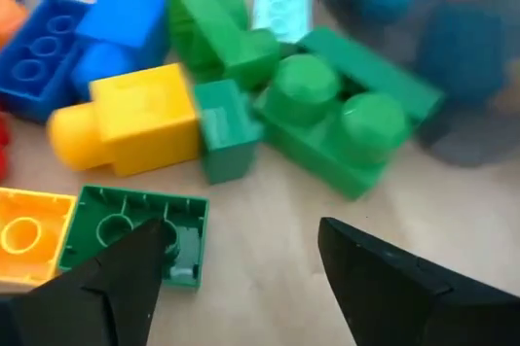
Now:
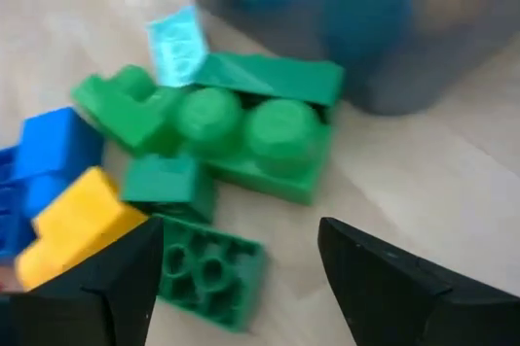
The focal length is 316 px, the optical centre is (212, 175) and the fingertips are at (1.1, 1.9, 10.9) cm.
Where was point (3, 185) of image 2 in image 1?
[55, 34]
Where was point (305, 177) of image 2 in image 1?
[369, 173]
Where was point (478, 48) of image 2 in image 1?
out of view
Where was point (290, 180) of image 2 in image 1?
[353, 170]
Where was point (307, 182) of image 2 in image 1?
[369, 178]
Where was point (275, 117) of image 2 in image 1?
[384, 109]
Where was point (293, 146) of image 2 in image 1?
[385, 142]
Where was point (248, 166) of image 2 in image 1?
[315, 143]
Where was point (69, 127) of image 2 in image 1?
[158, 15]
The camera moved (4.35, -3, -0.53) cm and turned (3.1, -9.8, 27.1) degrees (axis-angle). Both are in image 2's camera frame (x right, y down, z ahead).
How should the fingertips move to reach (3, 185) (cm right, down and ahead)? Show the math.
Same point in image 1: (55, 34)
Lens distortion: small
Corrected for the turn = (55, 34) rotated by (-3.1, 9.8, -27.1) degrees = (80, 130)
Parallax in x = 80 - 3 = 77 px
Pixels from centre = 80 - 212 = -132 px
Depth = (focal length * move right - pixels from centre * move ahead) / parallax = (316 * 4.35 - (-132) * (-0.53)) / 77 = (1374.6 - 69.96) / 77 = 1304.64 / 77 = 16.9 cm
Right of the camera = (x - centre x) * depth / focal length = (3 - 212) * 16.9 / 316 = -11.2 cm
Down from the camera = (y - centre y) * depth / focal length = (185 - 175) * 16.9 / 316 = 0.5 cm
From the fingertips = (right, down, depth) - fingertips = (-11.2, 0.5, 16.9) - (1.1, 1.9, 10.9) = (-12.3, -1.4, 6.0) cm
If I closed now, would that point be between the fingertips? no
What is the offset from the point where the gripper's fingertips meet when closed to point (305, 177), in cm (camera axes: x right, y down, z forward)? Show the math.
Same point in image 1: (369, 173)
Lens distortion: small
Corrected for the turn = (369, 173) rotated by (-3.1, 9.8, -27.1) degrees = (424, 98)
Parallax in x = 424 - 305 = 119 px
Pixels from centre = 424 - 212 = 212 px
Depth = (focal length * move right - pixels from centre * move ahead) / parallax = (316 * 4.35 - 212 * (-0.53)) / 119 = (1374.6 - (-112.36)) / 119 = 1486.96 / 119 = 12.5 cm
Right of the camera = (x - centre x) * depth / focal length = (305 - 212) * 12.5 / 316 = 3.7 cm
Down from the camera = (y - centre y) * depth / focal length = (177 - 175) * 12.5 / 316 = 0.1 cm
From the fingertips = (right, down, depth) - fingertips = (3.7, 0.1, 12.5) - (1.1, 1.9, 10.9) = (2.6, -1.8, 1.6) cm
If I closed now, would that point be between the fingertips? no
